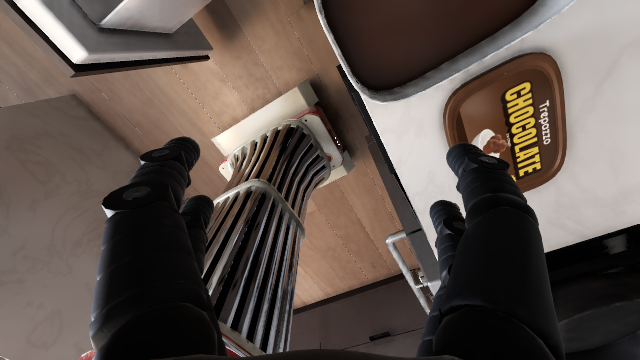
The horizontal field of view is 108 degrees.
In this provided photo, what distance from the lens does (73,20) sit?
432 millimetres

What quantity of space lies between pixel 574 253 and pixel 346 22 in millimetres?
495

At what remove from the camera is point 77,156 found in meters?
1.036

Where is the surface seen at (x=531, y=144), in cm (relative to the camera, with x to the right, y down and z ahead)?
(24.7, -4.1, 27.4)

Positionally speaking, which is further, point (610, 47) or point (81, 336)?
point (81, 336)

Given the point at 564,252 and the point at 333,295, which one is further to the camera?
the point at 333,295

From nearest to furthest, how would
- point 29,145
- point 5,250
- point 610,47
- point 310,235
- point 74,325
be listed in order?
point 610,47, point 5,250, point 74,325, point 29,145, point 310,235

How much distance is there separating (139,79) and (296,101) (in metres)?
0.765

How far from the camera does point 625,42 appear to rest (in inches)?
9.02

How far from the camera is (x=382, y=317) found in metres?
1.493

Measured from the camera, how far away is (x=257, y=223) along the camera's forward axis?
20.86 inches

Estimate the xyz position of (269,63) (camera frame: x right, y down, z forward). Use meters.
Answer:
(-0.229, -0.528, 1.062)

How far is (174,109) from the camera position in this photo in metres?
1.171

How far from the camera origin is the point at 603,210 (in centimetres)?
32.8

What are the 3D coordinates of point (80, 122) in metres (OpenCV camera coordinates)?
(-1.131, -0.272, 1.108)

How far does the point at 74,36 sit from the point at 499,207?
0.662 meters

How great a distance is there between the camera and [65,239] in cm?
88.1

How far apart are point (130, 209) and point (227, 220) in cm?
48.4

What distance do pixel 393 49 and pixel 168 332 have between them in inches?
8.31

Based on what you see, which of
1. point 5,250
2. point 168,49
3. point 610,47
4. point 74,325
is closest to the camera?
point 610,47

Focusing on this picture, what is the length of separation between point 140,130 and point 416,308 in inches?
73.31

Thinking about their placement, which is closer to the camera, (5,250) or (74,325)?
(5,250)

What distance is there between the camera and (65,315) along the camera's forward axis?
0.797 metres
